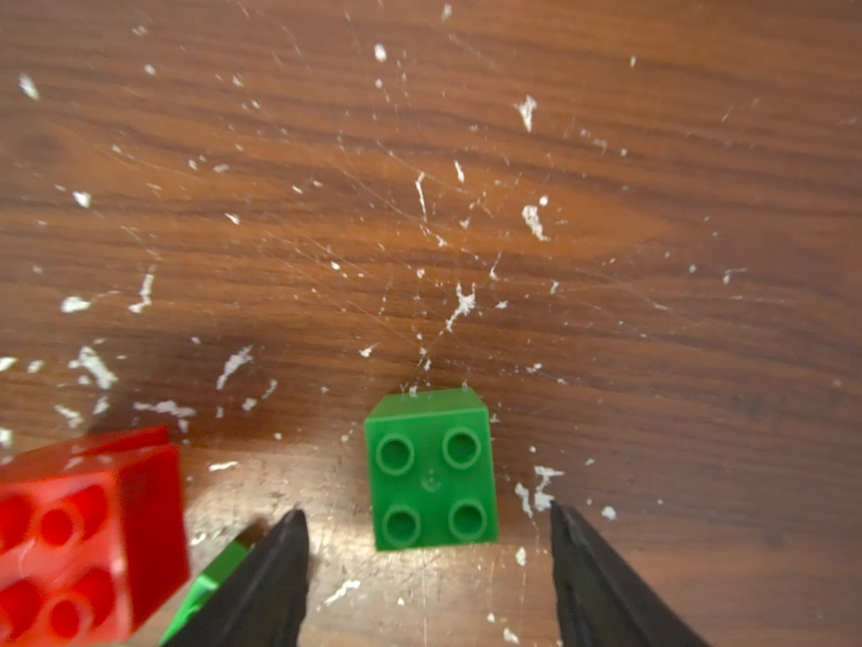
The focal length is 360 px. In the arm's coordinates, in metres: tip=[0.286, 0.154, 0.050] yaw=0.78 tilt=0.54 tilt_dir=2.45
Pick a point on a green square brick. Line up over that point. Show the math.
Green square brick: at (433, 471)
Where the gripper would land: (420, 533)
Offset right in the image ≈ 0.003 m
Offset up in the image ≈ 0.018 m
Image right, in the arm's axes = (cos(yaw), sin(yaw)) = (cos(0.78), sin(0.78)) = (0.711, 0.703)
Image up, in the arm's axes = (-sin(yaw), cos(yaw)) = (-0.703, 0.711)
Move = offset right × image right + offset up × image up = 0.003 × (0.711, 0.703) + 0.018 × (-0.703, 0.711) = (-0.011, 0.015) m
Goal = tip + move = (0.286, 0.154) + (-0.011, 0.015) = (0.275, 0.169) m
Length of the move = √((-0.011)² + 0.015²) = 0.019 m
Lined up to begin with (within 0.02 m)? 0.019 < 0.02, so yes
